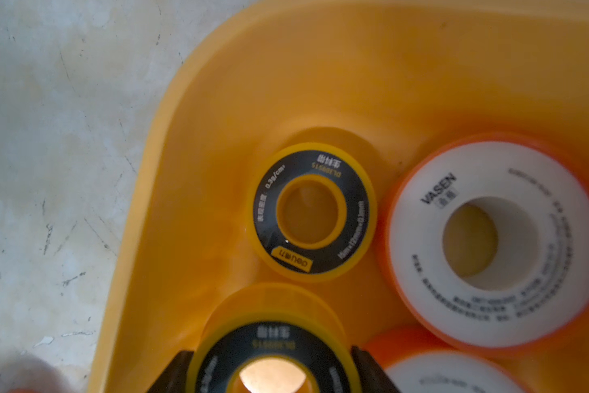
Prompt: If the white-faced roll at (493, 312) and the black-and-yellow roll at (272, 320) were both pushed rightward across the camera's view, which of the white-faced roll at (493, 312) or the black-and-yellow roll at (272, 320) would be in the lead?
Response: the white-faced roll

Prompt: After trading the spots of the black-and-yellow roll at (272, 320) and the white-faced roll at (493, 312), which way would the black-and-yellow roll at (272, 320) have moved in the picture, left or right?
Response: right

